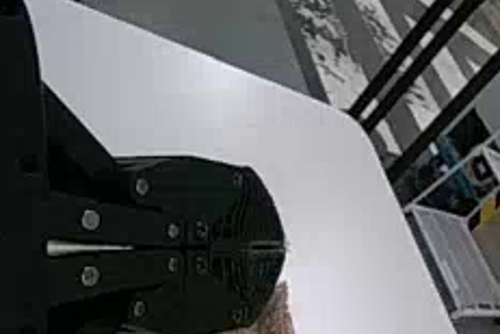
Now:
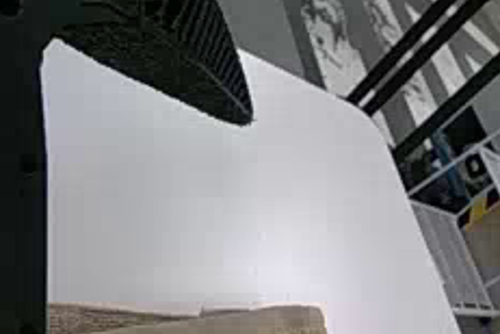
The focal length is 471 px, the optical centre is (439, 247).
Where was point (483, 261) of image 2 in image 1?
[495, 261]
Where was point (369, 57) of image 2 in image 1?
[370, 69]
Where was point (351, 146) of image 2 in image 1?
[334, 145]
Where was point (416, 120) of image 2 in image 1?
[420, 126]
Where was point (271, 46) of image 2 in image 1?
[274, 66]
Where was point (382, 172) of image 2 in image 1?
[365, 168]
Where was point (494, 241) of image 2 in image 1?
out of view
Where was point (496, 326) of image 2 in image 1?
out of view
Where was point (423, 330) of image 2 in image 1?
[408, 315]
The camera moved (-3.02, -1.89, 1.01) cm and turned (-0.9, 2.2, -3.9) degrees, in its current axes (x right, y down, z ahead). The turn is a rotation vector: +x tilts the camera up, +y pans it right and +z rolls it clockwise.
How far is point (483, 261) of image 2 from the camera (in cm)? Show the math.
In image 1: (495, 261)
Lens distortion: small
With the camera's turn undone = (495, 261) rotated by (0.9, -2.2, 3.9) degrees = (476, 257)
Parallax in x = 476 - 483 = -7 px, too small to triangulate
Estimated depth ≈ 220.8 cm
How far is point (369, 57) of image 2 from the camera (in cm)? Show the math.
In image 1: (370, 69)
Lens distortion: small
With the camera's turn undone = (370, 69) rotated by (0.9, -2.2, 3.9) degrees = (364, 54)
Parallax in x = 364 - 369 = -5 px, too small to triangulate
Estimated depth ≈ 300.9 cm
